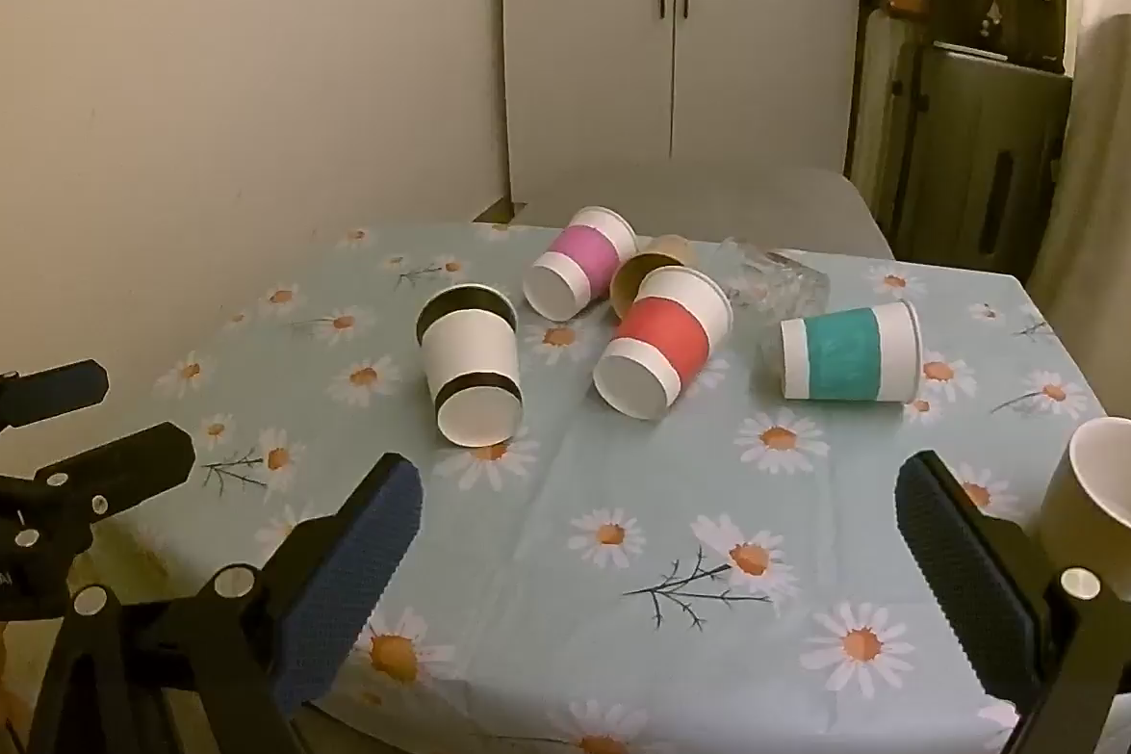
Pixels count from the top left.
To stop the teal-banded cup at (851, 355) from being pushed sideways into the red-banded cup at (674, 325), which side of the teal-banded cup at (851, 355) should a stopper go on, left or right, as the camera sees it? -> left
Reading this photo right to left, which comes first, the brown cup at (669, 251) or the teal-banded cup at (851, 355)? -> the teal-banded cup
To pan the camera from the black-and-white paper cup at (466, 329) toward the brown cup at (669, 251), which way should it not turn, right or left? -> left
